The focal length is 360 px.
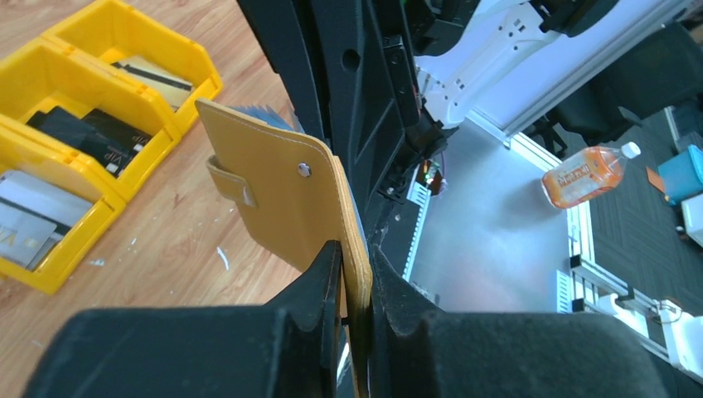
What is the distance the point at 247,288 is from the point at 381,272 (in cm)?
40.3

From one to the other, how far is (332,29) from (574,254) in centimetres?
86.4

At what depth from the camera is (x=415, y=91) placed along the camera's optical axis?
0.638ft

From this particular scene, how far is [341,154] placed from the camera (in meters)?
0.160

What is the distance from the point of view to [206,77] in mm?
541

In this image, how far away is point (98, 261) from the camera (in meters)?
0.407

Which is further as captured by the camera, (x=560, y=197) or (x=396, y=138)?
(x=560, y=197)

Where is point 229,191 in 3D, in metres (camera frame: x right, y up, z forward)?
(-0.069, 0.006, 0.191)

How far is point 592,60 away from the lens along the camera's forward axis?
2.380 feet

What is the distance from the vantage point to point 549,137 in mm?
2505

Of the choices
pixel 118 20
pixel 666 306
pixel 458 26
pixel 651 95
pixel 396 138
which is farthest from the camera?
pixel 651 95

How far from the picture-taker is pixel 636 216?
2.936 metres

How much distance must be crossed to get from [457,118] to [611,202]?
2.987m

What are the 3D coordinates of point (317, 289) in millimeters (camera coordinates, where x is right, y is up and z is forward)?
(-10, -22, 92)

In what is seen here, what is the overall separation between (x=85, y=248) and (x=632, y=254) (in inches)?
128.99

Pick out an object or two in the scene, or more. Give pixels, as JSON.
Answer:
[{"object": "yellow bins", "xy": [116, 177]}]

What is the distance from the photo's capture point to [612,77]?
219.9 centimetres

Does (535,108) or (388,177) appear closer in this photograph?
(388,177)
